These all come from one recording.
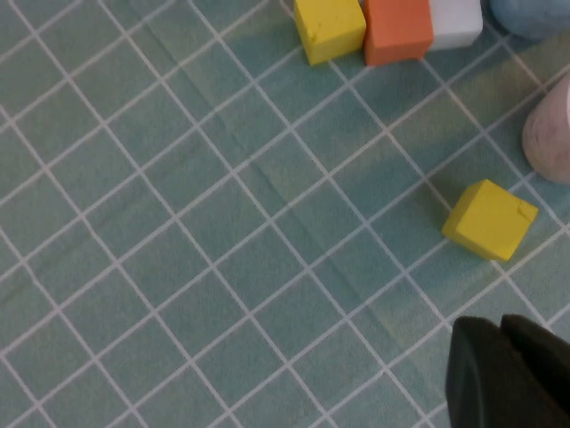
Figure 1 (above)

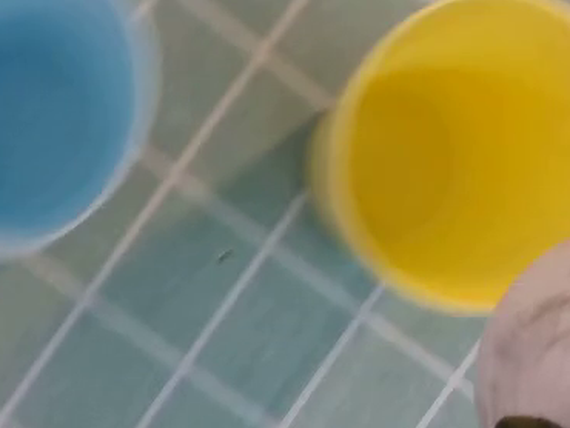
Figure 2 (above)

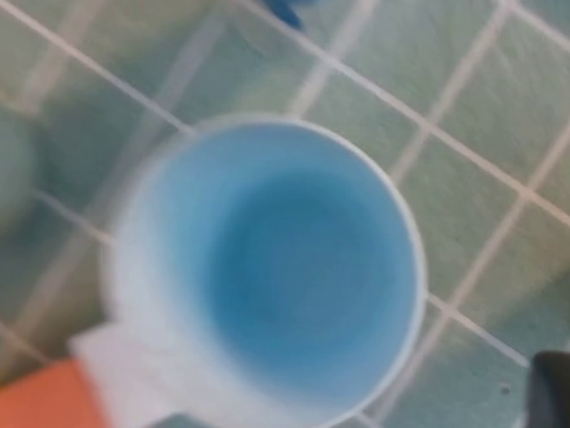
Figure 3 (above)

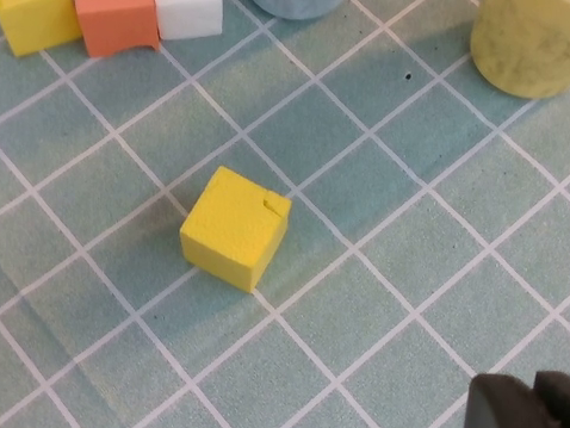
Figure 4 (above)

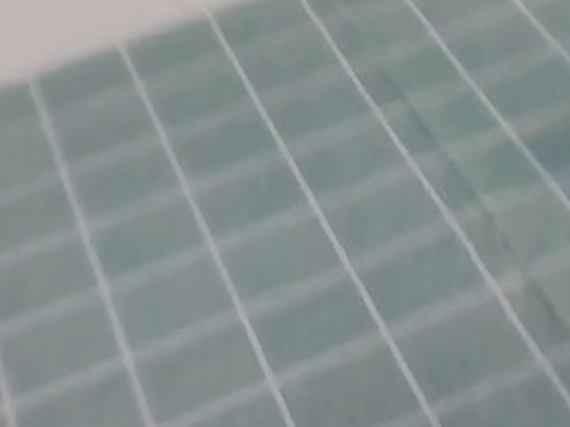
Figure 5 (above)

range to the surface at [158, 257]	56.1 centimeters.
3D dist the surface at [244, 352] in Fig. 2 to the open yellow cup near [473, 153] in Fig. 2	10.4 centimeters.
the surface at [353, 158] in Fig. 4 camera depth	37.1 centimeters.
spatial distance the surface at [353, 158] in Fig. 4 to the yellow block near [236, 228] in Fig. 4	8.9 centimeters.
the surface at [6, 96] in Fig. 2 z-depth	29.7 centimeters.
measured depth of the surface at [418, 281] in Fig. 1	36.7 centimeters.
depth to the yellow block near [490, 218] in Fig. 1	33.4 centimeters.
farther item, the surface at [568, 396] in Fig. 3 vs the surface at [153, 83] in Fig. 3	The surface at [153, 83] in Fig. 3.
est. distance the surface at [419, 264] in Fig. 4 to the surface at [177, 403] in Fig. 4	13.0 centimeters.
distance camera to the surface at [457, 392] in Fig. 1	11.0 centimeters.
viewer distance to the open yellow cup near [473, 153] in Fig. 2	32.2 centimeters.
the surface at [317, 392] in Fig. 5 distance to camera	48.8 centimeters.
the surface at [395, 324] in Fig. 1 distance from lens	36.4 centimeters.
